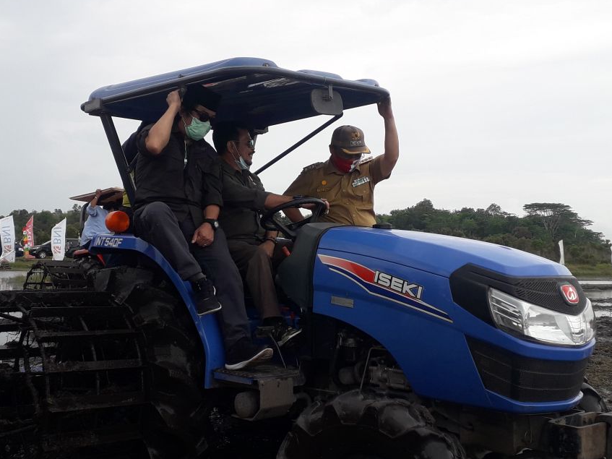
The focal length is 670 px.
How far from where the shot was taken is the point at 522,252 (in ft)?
11.4

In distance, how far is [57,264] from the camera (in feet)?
25.3

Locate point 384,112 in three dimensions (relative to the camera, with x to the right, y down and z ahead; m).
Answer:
(0.56, -0.84, 4.82)

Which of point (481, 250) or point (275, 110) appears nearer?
point (481, 250)

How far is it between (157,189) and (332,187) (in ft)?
4.66

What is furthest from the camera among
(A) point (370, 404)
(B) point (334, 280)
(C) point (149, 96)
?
(C) point (149, 96)

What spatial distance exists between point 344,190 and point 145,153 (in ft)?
5.04

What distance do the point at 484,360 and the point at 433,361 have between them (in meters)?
0.23

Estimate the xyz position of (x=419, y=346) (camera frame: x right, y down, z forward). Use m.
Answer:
(0.52, 0.54, 3.13)

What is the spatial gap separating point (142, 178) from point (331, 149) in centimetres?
153

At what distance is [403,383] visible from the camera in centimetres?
324

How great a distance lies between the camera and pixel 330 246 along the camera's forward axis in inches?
140

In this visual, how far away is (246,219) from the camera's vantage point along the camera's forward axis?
419 cm

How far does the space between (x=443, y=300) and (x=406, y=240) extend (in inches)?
16.8

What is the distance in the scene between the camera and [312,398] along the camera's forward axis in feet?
12.1

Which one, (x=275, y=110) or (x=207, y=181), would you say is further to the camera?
(x=275, y=110)

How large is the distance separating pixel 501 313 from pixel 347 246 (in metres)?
0.86

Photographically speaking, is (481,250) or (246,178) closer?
(481,250)

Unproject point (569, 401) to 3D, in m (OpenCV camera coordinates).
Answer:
(1.20, 0.79, 3.17)

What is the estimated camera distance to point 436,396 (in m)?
3.12

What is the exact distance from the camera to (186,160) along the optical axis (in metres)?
4.05

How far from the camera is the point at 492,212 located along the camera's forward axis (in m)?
35.6

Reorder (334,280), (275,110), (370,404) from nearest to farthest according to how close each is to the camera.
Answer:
1. (370,404)
2. (334,280)
3. (275,110)
